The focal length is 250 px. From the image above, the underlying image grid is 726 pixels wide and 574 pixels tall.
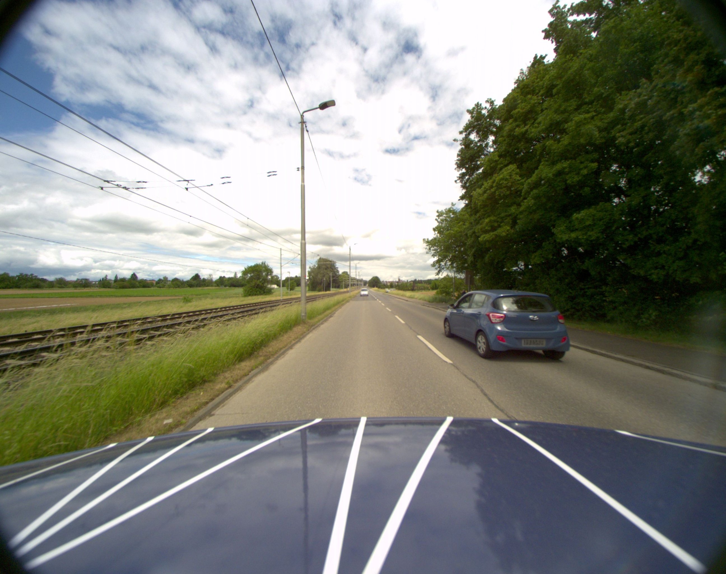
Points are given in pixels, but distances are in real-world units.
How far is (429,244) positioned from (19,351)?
23496 mm

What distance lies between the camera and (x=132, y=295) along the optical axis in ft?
255

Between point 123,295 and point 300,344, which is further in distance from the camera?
point 123,295

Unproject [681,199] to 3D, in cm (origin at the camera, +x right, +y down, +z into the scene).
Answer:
(853, -243, 685)

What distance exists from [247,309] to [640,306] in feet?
74.4

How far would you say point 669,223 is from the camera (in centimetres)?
715

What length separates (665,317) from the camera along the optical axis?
8.52 metres

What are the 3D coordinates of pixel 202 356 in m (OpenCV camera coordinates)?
(-2.67, 1.10, 4.20)

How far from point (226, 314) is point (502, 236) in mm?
16959

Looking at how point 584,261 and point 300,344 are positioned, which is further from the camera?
point 584,261

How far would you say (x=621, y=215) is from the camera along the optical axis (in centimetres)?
777

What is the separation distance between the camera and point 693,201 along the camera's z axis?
276 inches

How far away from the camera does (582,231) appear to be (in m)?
8.35

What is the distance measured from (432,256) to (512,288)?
23.2 feet

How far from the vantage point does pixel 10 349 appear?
7.35 meters

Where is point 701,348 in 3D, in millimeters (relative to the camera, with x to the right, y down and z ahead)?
(9127, 1584, 6903)

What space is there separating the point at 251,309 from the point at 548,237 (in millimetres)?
20395

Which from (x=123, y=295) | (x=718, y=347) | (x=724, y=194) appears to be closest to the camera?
(x=724, y=194)

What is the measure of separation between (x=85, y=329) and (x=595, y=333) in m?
16.6

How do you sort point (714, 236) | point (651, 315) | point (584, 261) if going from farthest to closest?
point (584, 261)
point (651, 315)
point (714, 236)

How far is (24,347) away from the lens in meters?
7.64

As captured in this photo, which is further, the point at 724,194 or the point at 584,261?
the point at 584,261

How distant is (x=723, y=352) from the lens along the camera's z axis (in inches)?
255
